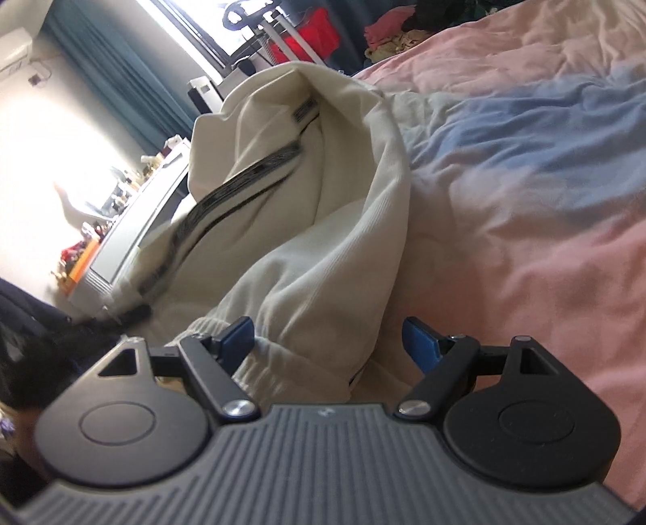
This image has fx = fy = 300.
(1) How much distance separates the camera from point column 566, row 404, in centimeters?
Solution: 4.6 centimeters
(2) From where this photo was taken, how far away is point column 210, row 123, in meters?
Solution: 0.466 meters
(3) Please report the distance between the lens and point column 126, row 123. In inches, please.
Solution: 64.3 inches
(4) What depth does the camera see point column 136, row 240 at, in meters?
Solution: 1.225 meters
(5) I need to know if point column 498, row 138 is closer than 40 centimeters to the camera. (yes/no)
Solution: yes
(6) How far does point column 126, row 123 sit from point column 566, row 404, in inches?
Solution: 93.6 inches
